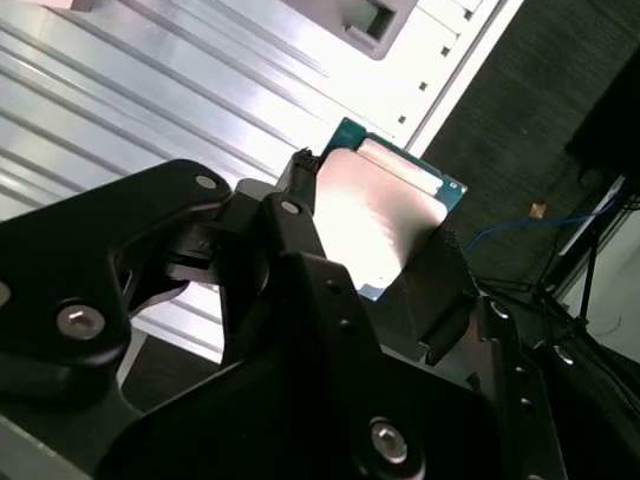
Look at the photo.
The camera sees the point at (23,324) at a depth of 6.1 centimetres.
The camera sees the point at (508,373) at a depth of 9.1 centimetres.
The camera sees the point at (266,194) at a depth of 12.7 centimetres.
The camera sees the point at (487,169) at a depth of 137.9 centimetres.
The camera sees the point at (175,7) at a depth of 44.7 centimetres.
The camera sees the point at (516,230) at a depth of 146.0 centimetres.
